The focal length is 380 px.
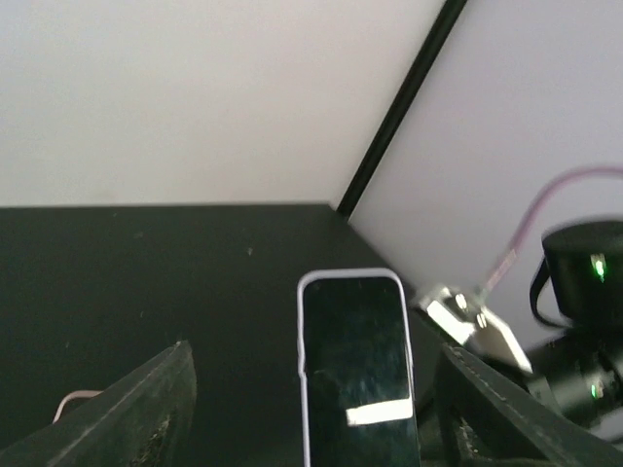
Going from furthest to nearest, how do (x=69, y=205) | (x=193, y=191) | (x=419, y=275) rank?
1. (x=419, y=275)
2. (x=193, y=191)
3. (x=69, y=205)

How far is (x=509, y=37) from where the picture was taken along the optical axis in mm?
670

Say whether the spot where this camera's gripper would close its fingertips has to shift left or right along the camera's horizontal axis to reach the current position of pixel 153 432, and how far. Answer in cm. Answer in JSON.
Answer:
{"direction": "left", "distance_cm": 3.2}

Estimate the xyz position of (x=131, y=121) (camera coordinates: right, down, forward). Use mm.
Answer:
(-259, -165, 545)

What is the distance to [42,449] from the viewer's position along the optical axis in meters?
0.052

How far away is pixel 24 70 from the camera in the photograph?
438mm

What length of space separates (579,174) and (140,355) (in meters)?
0.693

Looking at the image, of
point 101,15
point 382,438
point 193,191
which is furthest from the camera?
point 193,191

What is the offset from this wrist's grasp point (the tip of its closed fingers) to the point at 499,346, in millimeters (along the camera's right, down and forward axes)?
(121, 39, 151)

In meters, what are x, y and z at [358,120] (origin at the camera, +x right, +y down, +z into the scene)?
(0.099, -0.249, 0.818)

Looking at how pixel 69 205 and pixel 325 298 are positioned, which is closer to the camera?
pixel 325 298

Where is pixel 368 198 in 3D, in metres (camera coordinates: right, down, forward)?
(0.137, -0.092, 0.937)

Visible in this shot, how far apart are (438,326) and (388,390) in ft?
0.180

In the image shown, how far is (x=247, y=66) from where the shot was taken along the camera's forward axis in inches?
23.32

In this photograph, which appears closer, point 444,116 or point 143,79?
point 143,79

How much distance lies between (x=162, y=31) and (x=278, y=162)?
0.326 meters

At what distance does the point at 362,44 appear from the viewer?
0.691 m

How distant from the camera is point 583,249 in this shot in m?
0.237

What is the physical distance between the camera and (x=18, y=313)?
15.92 inches

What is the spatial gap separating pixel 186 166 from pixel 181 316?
27.8cm

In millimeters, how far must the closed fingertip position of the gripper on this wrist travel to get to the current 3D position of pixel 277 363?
413

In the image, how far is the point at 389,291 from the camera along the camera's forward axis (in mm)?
259

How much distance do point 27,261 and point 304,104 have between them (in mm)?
495

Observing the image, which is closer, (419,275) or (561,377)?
(561,377)

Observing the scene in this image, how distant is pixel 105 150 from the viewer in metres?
0.550

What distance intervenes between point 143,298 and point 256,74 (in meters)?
0.382

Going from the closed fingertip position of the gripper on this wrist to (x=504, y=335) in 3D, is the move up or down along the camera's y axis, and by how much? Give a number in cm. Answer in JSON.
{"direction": "down", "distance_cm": 3.1}
